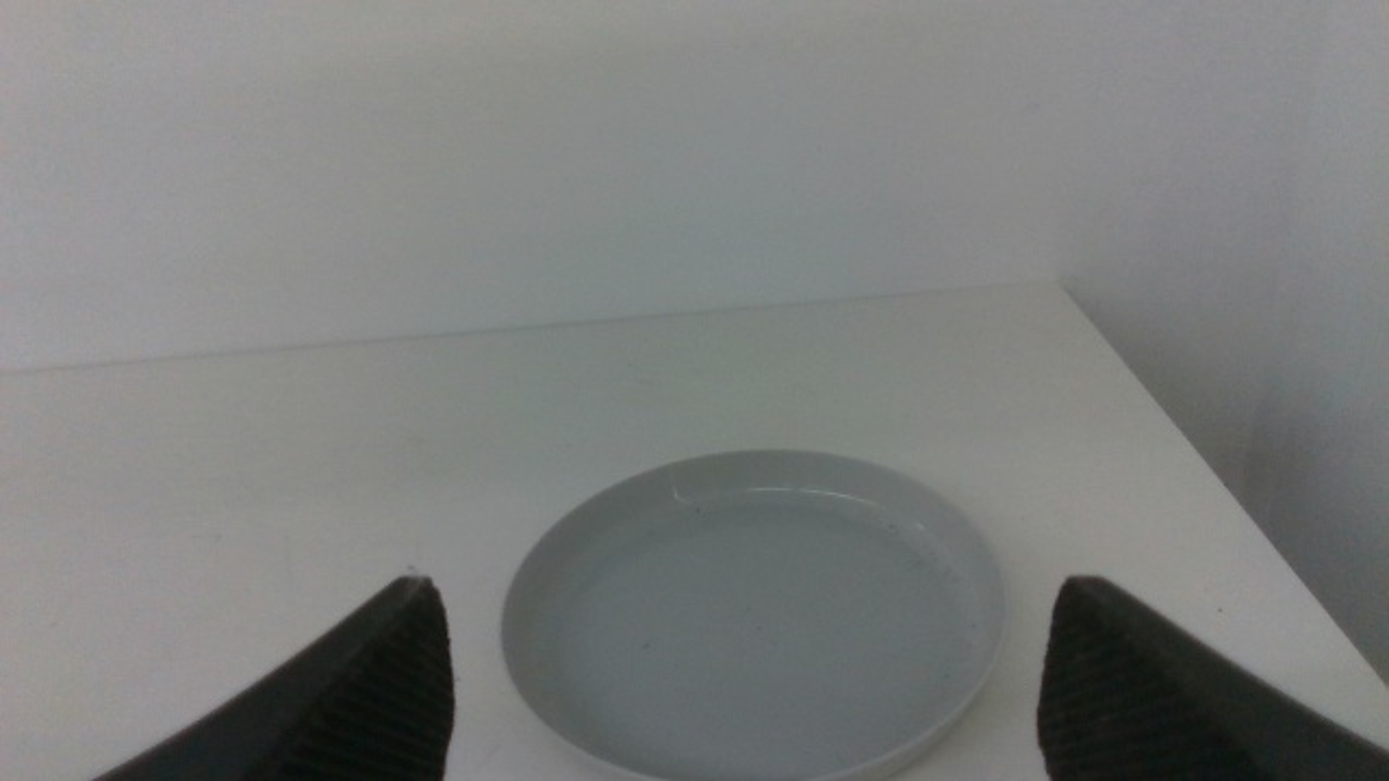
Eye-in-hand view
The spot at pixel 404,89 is 6.0 inches above the table.
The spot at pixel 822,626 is 0.0 inches above the table.
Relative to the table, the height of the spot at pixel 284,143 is 5.0 inches.
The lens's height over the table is 10.1 inches.
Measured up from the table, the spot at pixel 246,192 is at 3.9 inches.
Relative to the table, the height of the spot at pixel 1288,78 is 4.8 inches.
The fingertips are 6.8 inches off the table.
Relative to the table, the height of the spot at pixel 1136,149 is 3.3 inches.
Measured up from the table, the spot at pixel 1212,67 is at 5.1 inches.
